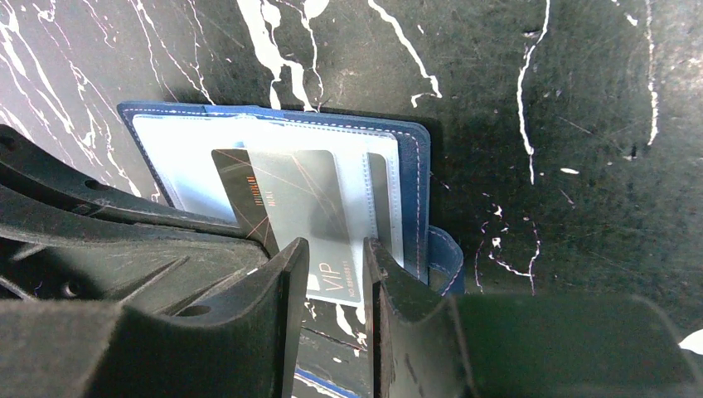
With the navy bifold card holder at 430,254 as the reference, the silvery-grey credit card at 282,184 lies to the left in the picture.
The answer for where the navy bifold card holder at 430,254 is vertically in the image relative to the silvery-grey credit card is down.
